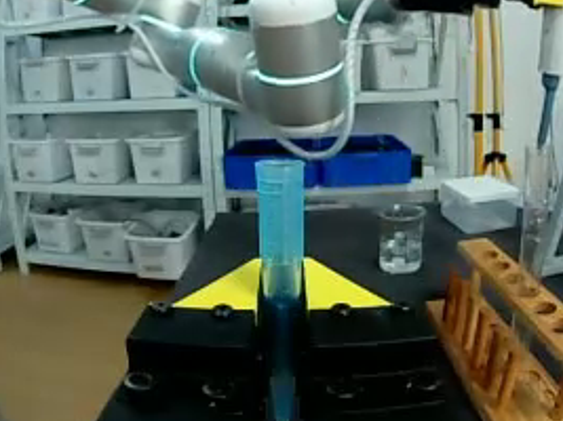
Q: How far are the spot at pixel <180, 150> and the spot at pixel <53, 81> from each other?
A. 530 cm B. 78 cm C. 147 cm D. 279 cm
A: B.
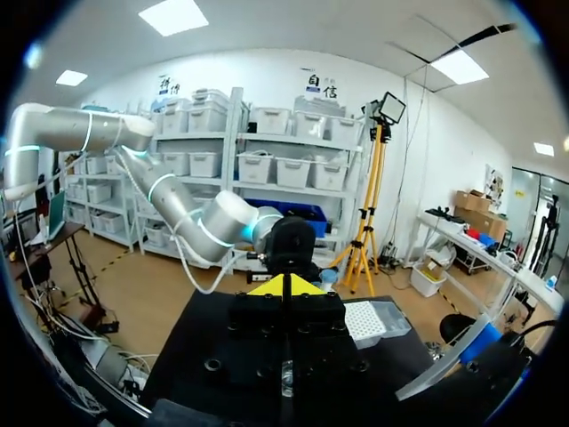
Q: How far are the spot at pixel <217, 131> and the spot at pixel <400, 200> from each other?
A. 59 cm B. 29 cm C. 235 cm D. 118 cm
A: C.
